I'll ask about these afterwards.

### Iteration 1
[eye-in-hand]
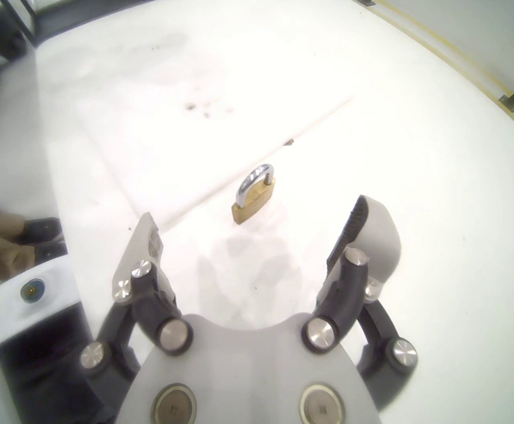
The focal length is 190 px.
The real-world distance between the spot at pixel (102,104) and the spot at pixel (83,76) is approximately 0.081m.
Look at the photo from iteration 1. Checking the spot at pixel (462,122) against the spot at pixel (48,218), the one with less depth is the spot at pixel (48,218).
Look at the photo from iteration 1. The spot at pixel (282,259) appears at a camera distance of 0.176m.

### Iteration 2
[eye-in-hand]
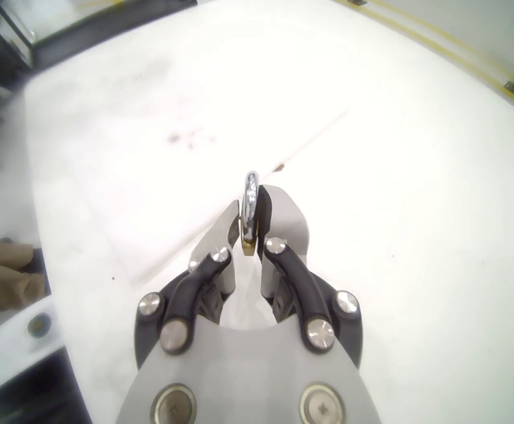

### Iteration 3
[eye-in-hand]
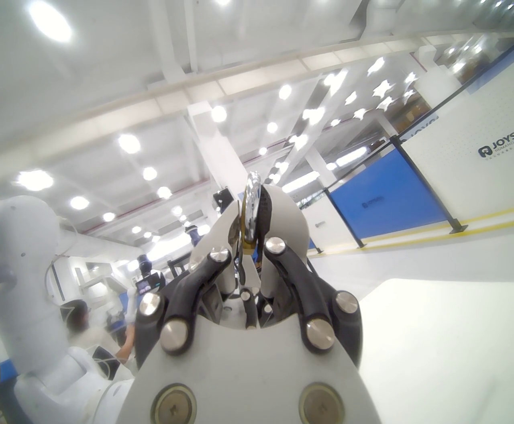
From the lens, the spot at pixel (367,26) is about 5.516m away.
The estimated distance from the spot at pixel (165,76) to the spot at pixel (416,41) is 8.571m.
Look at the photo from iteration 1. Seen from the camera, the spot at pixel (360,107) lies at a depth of 0.251m.
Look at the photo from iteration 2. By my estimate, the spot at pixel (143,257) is 0.173m from the camera.

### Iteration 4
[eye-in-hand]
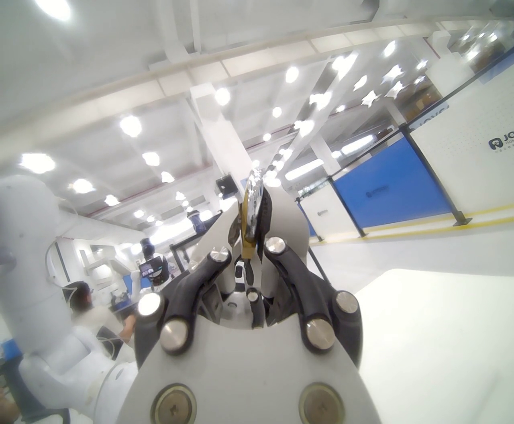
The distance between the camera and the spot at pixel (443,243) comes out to 1.710m.
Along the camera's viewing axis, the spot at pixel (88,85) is 3.757m out.
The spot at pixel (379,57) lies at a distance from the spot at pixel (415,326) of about 8.385m.

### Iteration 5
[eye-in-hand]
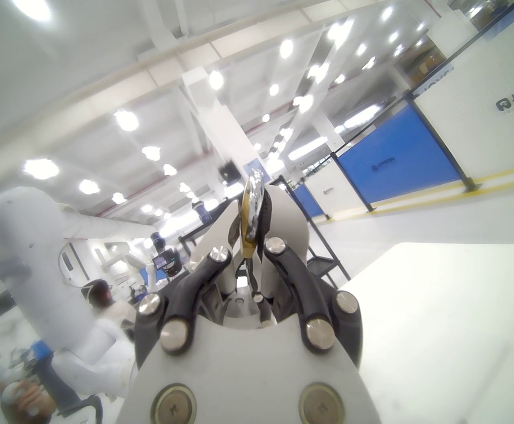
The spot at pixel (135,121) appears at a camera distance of 4.571m.
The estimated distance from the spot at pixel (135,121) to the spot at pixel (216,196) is 3.861m.
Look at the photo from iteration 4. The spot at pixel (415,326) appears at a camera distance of 0.370m.

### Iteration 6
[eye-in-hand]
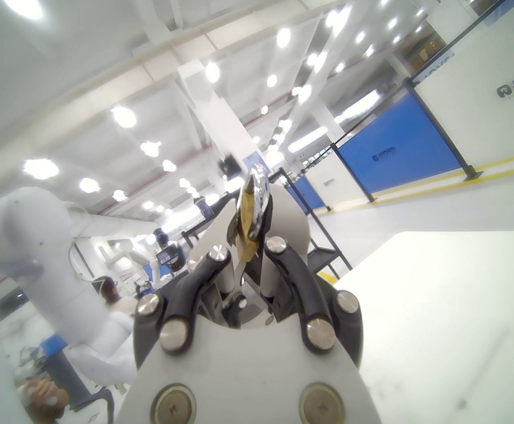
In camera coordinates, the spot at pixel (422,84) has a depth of 1.704m.
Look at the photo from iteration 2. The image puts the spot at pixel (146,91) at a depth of 0.271m.
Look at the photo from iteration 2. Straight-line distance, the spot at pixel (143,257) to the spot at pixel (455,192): 0.311m.
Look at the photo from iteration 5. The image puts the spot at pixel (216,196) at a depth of 7.759m.
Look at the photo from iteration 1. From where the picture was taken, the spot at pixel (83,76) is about 0.260m away.
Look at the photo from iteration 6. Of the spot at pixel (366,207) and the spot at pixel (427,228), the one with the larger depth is the spot at pixel (366,207).
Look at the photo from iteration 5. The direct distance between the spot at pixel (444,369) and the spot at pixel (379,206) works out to 3.267m.
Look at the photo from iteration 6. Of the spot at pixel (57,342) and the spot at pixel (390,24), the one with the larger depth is the spot at pixel (390,24).
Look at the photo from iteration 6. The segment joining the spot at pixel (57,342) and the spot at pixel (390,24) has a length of 11.168m.
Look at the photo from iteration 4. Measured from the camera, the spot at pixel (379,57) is 5.968m away.
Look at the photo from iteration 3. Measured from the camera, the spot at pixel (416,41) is 6.323m away.
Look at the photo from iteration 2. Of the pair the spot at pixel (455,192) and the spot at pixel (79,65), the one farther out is the spot at pixel (79,65).
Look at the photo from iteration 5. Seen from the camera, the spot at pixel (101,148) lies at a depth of 4.684m.
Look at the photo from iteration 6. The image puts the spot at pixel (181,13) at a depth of 3.657m.
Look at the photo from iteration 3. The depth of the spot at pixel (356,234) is 3.255m.
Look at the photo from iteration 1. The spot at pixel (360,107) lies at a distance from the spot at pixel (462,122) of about 0.146m.
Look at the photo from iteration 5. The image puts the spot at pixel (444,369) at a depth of 0.241m.
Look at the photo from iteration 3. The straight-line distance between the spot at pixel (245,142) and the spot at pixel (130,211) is 4.783m.
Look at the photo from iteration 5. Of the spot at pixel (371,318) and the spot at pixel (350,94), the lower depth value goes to the spot at pixel (371,318).
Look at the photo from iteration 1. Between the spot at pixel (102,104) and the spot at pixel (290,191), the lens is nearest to the spot at pixel (290,191).
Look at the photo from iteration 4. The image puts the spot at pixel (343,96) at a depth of 6.878m.
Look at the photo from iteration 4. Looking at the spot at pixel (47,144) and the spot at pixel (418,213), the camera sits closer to the spot at pixel (418,213).
